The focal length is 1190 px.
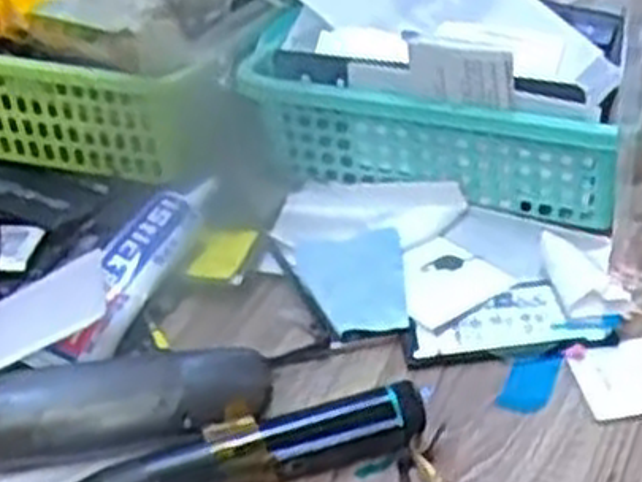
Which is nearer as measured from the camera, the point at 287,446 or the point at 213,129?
the point at 287,446

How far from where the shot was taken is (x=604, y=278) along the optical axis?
52.9 cm

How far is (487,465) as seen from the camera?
47.1cm

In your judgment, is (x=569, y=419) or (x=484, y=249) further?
(x=484, y=249)

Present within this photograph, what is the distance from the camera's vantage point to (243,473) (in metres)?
0.466

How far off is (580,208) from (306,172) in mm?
153

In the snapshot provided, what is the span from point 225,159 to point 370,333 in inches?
6.46

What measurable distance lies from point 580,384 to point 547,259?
0.226 feet

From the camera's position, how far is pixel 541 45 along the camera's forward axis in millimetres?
612

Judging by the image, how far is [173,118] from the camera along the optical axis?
64.4cm

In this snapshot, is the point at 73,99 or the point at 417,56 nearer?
the point at 417,56

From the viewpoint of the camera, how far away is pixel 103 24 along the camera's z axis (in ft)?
2.067

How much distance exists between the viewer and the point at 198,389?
18.72 inches

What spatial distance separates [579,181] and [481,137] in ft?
0.176

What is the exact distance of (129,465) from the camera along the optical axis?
1.521 ft

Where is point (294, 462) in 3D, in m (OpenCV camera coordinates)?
(-0.011, 0.088, 0.471)

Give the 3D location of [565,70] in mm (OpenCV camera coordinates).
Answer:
(127, -89, 612)

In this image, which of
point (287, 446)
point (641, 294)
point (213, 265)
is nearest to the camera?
point (287, 446)

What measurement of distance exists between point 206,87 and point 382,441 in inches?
9.35

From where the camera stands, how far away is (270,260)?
59.3 centimetres

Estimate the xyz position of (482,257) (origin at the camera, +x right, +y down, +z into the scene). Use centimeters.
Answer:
(7.9, 0.8, 57.6)

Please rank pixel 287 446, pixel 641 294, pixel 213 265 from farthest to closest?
pixel 213 265, pixel 641 294, pixel 287 446

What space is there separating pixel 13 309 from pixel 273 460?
16.2 cm
